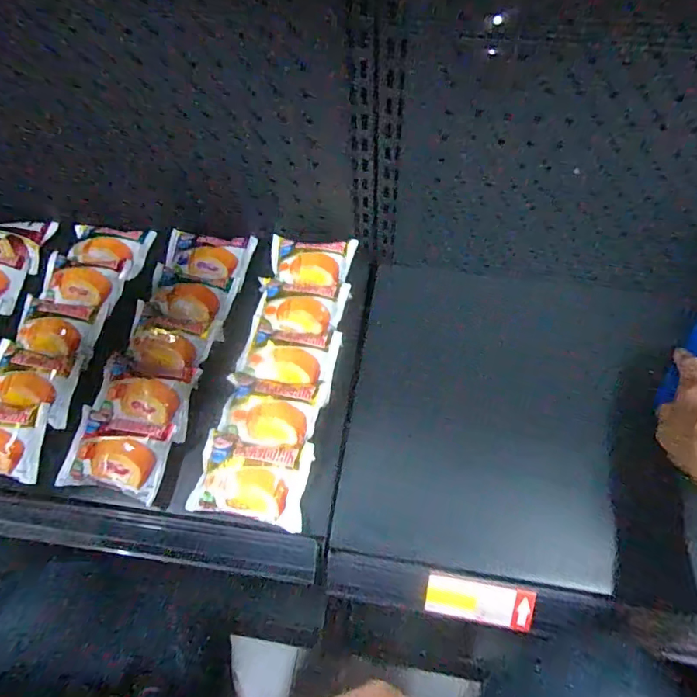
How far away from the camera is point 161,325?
0.508 metres

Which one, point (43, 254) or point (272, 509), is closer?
point (272, 509)

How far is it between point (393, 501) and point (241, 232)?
0.368 metres

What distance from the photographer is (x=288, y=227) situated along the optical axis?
22.97 inches

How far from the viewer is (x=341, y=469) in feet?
1.549

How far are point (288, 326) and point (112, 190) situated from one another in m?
0.287

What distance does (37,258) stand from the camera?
0.588 m

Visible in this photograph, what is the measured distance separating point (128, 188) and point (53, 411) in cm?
27.9

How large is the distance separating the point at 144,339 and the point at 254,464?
0.612ft

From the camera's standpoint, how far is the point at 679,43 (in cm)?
43.0

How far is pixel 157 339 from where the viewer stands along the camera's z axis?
500 millimetres

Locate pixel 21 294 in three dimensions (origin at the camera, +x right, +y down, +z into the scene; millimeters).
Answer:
(-389, -64, 564)

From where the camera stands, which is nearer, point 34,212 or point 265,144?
point 265,144

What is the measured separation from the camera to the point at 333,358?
1.658ft

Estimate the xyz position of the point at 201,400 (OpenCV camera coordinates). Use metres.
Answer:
(-0.155, 0.054, 0.499)

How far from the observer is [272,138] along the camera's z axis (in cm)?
53.2

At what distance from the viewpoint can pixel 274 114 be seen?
51.7 centimetres

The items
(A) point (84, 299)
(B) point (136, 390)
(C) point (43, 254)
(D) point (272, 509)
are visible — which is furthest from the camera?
(C) point (43, 254)

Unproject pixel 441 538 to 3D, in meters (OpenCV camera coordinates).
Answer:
(0.093, 0.191, 0.477)

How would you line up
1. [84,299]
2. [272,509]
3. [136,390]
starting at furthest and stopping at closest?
[84,299], [136,390], [272,509]

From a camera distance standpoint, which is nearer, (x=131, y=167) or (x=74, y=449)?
(x=74, y=449)

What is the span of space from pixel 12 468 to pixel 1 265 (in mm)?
259

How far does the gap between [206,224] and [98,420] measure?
0.269 meters
